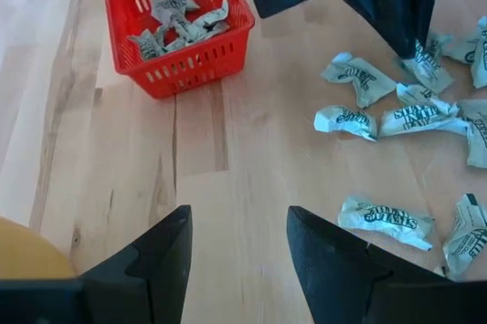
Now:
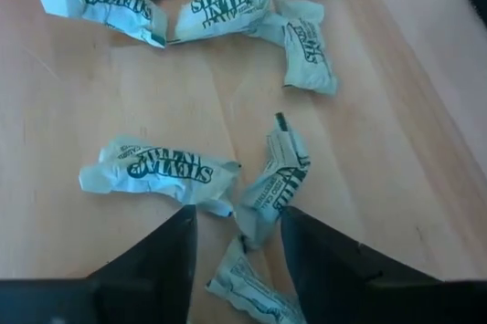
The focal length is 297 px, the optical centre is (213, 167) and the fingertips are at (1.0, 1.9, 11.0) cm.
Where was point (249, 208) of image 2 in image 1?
[451, 253]
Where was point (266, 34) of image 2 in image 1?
[450, 127]
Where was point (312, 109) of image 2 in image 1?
out of view
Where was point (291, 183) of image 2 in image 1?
[481, 240]
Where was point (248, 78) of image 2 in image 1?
[436, 158]
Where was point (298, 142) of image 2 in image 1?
[485, 212]
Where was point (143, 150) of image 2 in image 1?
[372, 206]
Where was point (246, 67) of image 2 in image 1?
[434, 151]
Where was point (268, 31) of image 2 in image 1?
[452, 127]
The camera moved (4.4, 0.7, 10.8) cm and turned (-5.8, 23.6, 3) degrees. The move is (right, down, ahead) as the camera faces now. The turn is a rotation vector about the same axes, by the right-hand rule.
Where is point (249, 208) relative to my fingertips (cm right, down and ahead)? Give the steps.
Match in image 1: (451, 253)
Lens distortion: too large to triangulate
Estimated depth ≈ 10.9 cm
Right of the camera = (x − centre x) × depth ÷ focal length = (249 − 213) × 10.9 ÷ 297 = 1.3 cm
Down from the camera = (y − centre y) × depth ÷ focal length = (208 − 167) × 10.9 ÷ 297 = 1.5 cm
Offset = (right, down, depth) − fingertips = (1.3, 1.5, 10.9) − (1.0, 1.9, 11.0) = (0.3, -0.4, -0.1) cm
Between the fingers? yes
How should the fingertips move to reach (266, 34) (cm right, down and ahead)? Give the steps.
Match in image 1: (450, 127)
Lens distortion: small
Corrected for the turn = (450, 127) rotated by (5.8, -23.6, -3) degrees = (292, 99)
Shift in y = 99 − 34 = 65 px
Pixels from centre = 99 − 167 = -68 px
Depth = (focal length × move down − pixels from centre × move ahead) ÷ shift = (297 × 0.7 − (-68) × 10.8) ÷ 65 = (207.9 − (-734.4)) ÷ 65 = 942.3 ÷ 65 = 14.5 cm
Right of the camera = (x − centre x) × depth ÷ focal length = (266 − 213) × 14.5 ÷ 297 = 2.6 cm
Down from the camera = (y − centre y) × depth ÷ focal length = (34 − 167) × 14.5 ÷ 297 = -6.5 cm
Offset = (right, down, depth) − fingertips = (2.6, -6.5, 14.5) − (1.0, 1.9, 11.0) = (1.6, -8.4, 3.5) cm
Between the fingers? no
